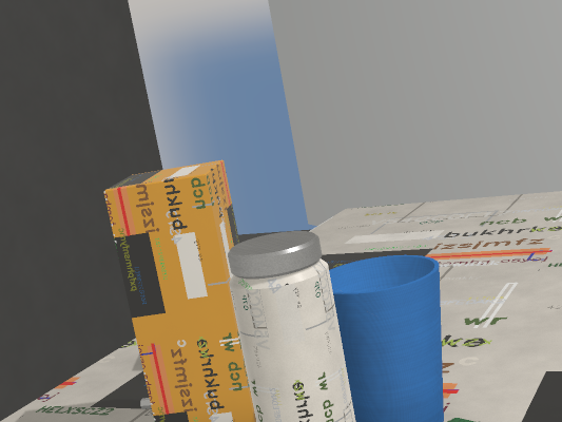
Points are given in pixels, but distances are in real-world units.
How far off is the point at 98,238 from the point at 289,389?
0.936m

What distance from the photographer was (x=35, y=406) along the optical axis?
0.796 meters

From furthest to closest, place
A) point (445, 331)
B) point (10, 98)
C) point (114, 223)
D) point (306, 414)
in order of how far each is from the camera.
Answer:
point (10, 98) → point (445, 331) → point (114, 223) → point (306, 414)

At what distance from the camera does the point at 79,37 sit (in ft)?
4.665

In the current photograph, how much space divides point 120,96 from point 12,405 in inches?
21.15

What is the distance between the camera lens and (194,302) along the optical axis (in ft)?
2.062

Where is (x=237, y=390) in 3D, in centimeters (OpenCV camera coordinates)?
(-3.1, 12.8, 63.8)

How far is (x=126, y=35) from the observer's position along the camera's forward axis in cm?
152.6

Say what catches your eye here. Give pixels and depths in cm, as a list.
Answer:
- cup (391, 345): 57.4 cm
- box (183, 301): 62.9 cm
- jar (293, 349): 53.6 cm

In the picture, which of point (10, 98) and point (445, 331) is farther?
point (10, 98)

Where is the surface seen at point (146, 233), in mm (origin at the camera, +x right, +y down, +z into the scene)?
(-94, 16, 622)

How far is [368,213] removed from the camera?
1.360 metres

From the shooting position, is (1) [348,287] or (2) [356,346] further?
(1) [348,287]

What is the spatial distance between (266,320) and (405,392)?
0.117 metres

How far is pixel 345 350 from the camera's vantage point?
0.590m

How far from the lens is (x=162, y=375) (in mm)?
642

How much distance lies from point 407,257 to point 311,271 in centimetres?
11.9

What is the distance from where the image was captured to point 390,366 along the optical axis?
57.8 centimetres
